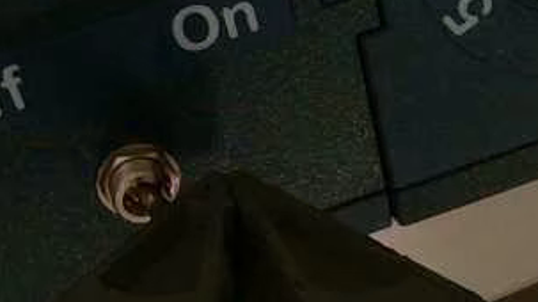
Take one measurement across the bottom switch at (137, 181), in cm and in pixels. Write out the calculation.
Physical span ≈ 1.6 cm
Edges: (113, 211), (164, 150)
Span in the image = √((164 − 113)² + (211 − 150)²) = 80 px
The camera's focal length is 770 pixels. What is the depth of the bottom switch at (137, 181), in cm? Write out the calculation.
Depth = focal length × physical span / span in the image = 770 × 1.6 / 80 = 15.4 cm
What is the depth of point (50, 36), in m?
0.141
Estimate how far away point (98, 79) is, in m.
0.146
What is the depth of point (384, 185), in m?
0.166
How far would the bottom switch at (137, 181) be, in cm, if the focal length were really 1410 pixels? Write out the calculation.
Depth = focal length × physical span / span in the image = 1410 × 1.6 / 80 = 28.2 cm
